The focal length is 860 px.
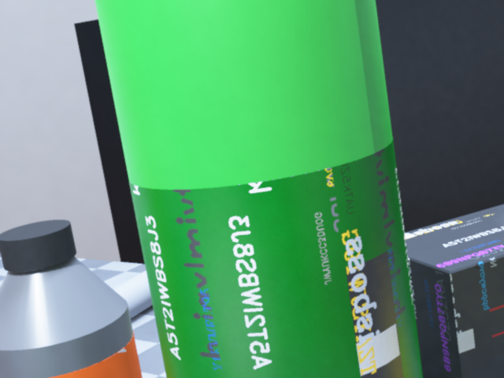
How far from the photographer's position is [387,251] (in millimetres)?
265

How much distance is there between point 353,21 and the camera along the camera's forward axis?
0.820 ft

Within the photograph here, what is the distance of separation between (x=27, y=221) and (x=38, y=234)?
111.11 inches

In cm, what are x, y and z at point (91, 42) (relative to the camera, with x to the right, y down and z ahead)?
(-20.9, -19.1, 111.9)

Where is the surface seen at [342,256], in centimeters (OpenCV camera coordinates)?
(2.7, 2.0, 25.3)

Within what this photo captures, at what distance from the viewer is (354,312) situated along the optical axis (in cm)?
25.7

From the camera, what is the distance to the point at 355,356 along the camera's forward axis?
0.851 feet

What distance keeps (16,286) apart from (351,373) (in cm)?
15.1

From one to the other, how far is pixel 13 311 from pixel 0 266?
1.699 ft

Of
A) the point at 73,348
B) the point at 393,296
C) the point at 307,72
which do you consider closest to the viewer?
the point at 307,72

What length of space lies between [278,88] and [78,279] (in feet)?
0.490

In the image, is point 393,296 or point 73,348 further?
point 73,348

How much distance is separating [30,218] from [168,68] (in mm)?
2939

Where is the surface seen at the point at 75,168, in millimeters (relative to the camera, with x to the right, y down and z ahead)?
(-642, -73, 3133)

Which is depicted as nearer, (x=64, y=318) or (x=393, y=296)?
(x=393, y=296)

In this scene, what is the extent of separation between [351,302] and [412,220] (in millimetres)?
647

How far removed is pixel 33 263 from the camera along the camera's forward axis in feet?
1.119

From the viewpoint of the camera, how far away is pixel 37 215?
10.123 ft

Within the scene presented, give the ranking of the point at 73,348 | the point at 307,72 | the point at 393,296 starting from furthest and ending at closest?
1. the point at 73,348
2. the point at 393,296
3. the point at 307,72

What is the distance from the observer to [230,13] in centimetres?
23.4

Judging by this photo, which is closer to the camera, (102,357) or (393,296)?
(393,296)

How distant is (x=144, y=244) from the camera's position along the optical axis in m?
0.275

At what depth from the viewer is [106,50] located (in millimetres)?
265
